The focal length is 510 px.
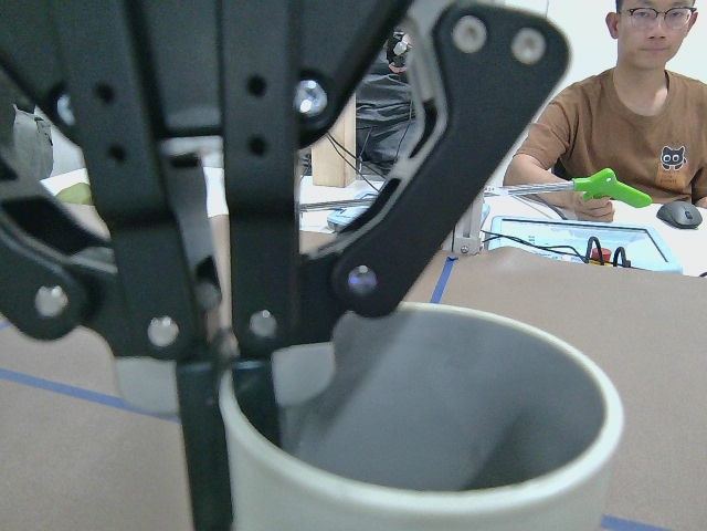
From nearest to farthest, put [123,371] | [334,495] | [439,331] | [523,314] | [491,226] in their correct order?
[334,495], [123,371], [439,331], [523,314], [491,226]

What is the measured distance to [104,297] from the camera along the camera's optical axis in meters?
0.099

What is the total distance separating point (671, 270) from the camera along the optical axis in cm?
79.3

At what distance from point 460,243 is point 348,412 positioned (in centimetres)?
52.1

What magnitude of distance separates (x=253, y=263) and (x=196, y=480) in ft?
0.158

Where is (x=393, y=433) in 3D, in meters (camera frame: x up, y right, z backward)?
(-0.051, 0.012, -0.154)

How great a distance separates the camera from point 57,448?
0.350 meters

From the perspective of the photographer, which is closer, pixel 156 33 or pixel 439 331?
pixel 156 33

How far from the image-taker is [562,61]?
89 millimetres

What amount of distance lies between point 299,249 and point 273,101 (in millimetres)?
27

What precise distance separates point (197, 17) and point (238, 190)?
28 millimetres

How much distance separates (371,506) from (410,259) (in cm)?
4.5

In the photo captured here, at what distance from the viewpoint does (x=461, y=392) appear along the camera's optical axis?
0.493 feet

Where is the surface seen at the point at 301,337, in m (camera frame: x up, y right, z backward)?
(-0.015, -0.011, -0.103)

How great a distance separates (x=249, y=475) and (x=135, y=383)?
0.100ft

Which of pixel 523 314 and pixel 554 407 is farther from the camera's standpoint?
pixel 523 314

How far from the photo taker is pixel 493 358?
5.68 inches

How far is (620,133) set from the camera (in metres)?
1.347

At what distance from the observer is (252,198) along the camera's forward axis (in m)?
0.089

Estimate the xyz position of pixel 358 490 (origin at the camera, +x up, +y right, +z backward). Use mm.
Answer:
(-35, 1, -78)

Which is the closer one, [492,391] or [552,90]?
[552,90]

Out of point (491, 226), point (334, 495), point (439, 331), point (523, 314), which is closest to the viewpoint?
point (334, 495)

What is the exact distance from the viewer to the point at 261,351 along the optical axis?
101 millimetres
